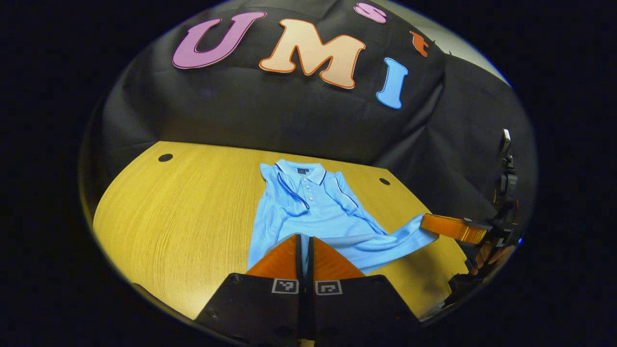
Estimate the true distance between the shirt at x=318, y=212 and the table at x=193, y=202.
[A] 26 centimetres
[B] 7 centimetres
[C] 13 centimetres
[A] 26 centimetres
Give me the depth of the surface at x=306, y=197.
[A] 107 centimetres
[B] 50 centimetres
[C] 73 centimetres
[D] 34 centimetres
[D] 34 centimetres
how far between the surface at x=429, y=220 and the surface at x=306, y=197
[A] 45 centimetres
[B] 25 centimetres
[B] 25 centimetres
